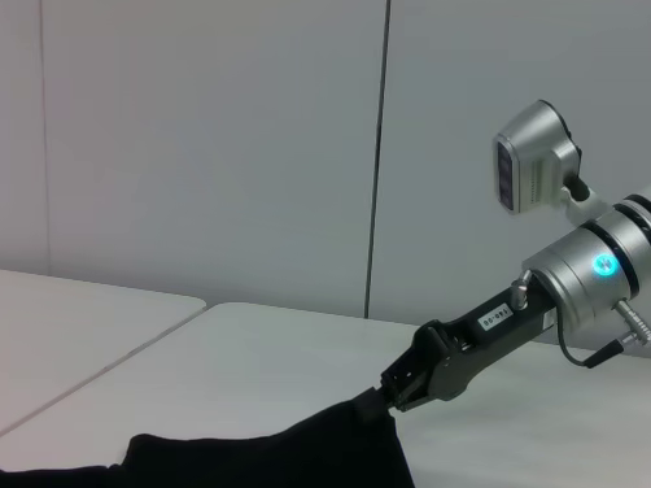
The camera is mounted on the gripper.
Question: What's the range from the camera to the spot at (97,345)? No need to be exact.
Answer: 68 centimeters

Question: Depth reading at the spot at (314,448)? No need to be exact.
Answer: 46 centimeters

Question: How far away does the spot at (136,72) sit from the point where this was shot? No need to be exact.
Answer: 82 centimeters

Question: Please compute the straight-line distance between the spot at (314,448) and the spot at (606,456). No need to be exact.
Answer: 21 centimeters

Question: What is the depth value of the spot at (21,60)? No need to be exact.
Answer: 85 centimeters

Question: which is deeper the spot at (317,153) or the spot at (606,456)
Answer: the spot at (317,153)

